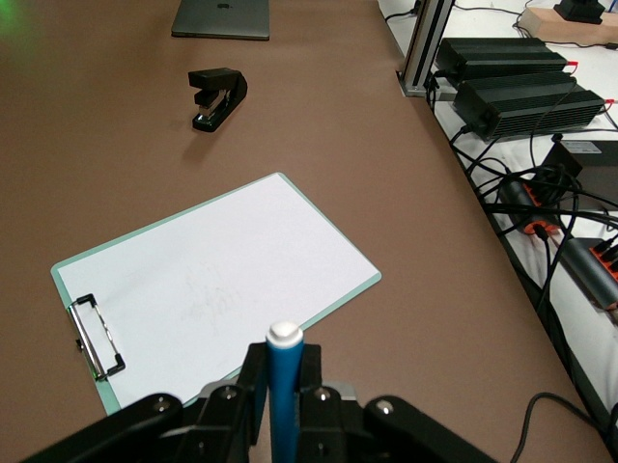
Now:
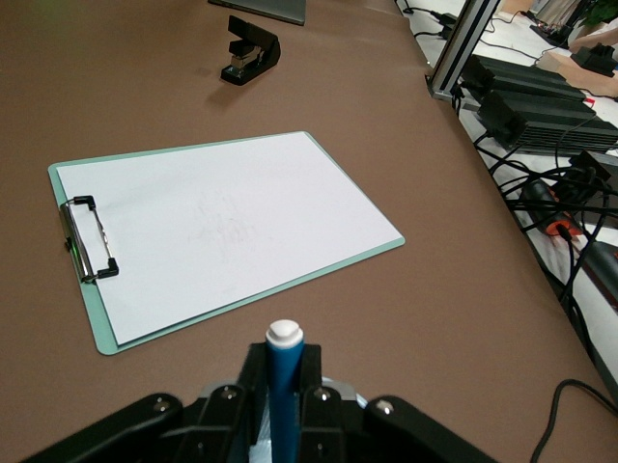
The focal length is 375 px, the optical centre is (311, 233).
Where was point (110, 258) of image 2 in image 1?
[116, 354]
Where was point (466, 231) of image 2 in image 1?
[443, 251]
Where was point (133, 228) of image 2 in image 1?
[132, 317]
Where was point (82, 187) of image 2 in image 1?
[82, 285]
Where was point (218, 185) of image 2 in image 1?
[202, 254]
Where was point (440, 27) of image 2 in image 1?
[412, 2]
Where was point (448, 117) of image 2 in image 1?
[423, 116]
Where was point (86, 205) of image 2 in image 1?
[88, 303]
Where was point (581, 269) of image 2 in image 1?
[559, 266]
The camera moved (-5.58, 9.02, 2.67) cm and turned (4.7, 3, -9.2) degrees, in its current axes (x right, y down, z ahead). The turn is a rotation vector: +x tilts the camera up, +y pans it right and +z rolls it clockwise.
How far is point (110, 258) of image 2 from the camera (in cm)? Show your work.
In image 1: (116, 354)
Lens distortion: small
With the camera's turn undone = (116, 354) rotated by (-4.7, -3, 9.2) degrees = (64, 356)
Disparity in y = 356 - 258 = 98 px
Pixels from centre = 356 - 233 = 123 px
Depth = (focal length × move down - pixels from centre × move ahead) / disparity = (375 × 9.02 - 123 × 2.67) / 98 = (3382.5 - 328.41) / 98 = 3054.09 / 98 = 31.2 cm
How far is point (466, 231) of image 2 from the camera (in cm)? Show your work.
In image 1: (443, 251)
Lens distortion: small
With the camera's turn undone = (443, 251) rotated by (-4.7, -3, 9.2) degrees = (416, 301)
Disparity in y = 301 - 231 = 70 px
Pixels from centre = 301 - 233 = 68 px
Depth = (focal length × move down - pixels from centre × move ahead) / disparity = (375 × 9.02 - 68 × 2.67) / 70 = (3382.5 - 181.56) / 70 = 3200.94 / 70 = 45.7 cm
